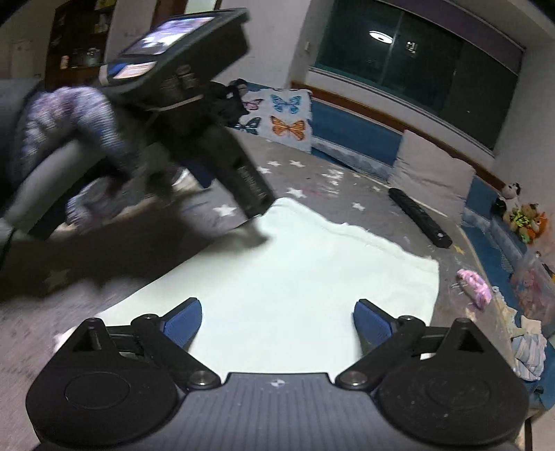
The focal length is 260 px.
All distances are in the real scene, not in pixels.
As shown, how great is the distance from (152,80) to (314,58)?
2.60 m

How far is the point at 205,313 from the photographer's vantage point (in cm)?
14.6

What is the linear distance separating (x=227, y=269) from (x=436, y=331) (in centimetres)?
13.9

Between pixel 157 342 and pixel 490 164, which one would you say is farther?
pixel 490 164

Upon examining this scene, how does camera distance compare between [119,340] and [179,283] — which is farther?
[179,283]

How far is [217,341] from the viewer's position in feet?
0.43

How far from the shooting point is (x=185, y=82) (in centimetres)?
10.9

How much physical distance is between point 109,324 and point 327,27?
2.85 meters

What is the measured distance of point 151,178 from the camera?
16.3cm

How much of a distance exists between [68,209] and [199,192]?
0.19 meters

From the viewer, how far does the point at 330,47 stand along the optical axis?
1.99 metres

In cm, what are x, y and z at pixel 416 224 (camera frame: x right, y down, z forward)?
(23.5, -2.7, 39.0)

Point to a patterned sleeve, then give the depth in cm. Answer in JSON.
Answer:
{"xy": [69, 118], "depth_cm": 9.2}

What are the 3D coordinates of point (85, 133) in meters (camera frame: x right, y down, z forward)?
(-0.100, -0.056, 0.099)

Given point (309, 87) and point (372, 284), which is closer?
point (372, 284)

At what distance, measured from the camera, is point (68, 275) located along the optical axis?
0.490 ft

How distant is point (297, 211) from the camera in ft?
0.83

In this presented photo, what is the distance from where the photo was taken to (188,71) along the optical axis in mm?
106
